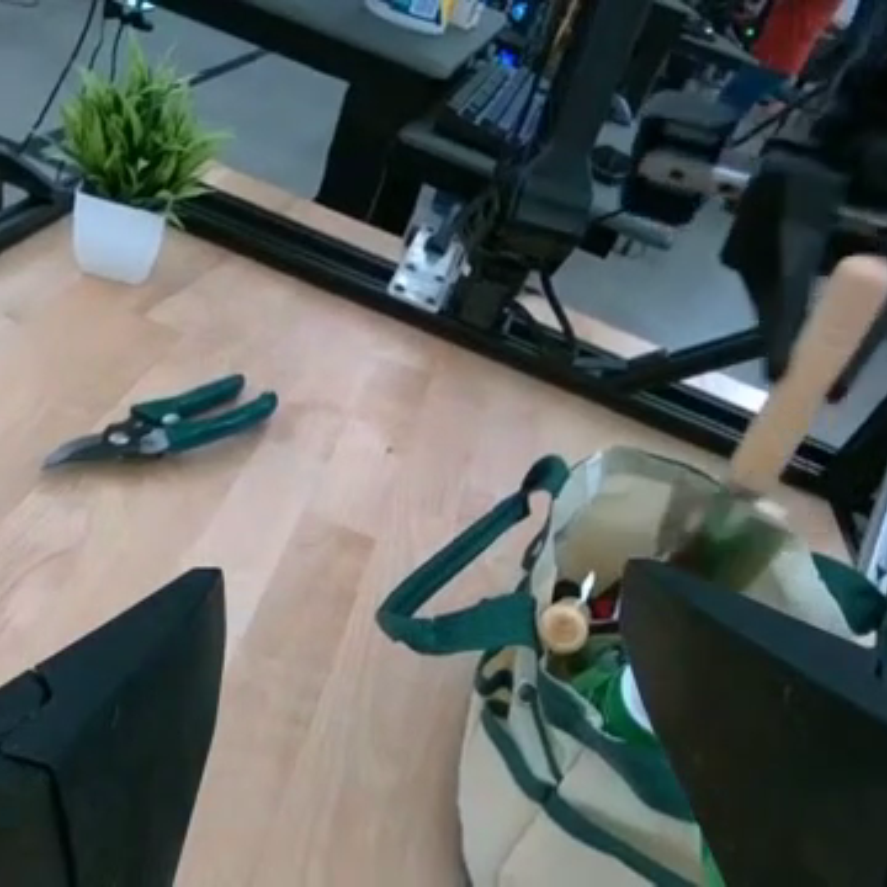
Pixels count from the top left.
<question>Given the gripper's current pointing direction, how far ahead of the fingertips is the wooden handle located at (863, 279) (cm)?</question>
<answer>around 16 cm</answer>
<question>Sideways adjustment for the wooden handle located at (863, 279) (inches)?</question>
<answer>right by 6 in</answer>
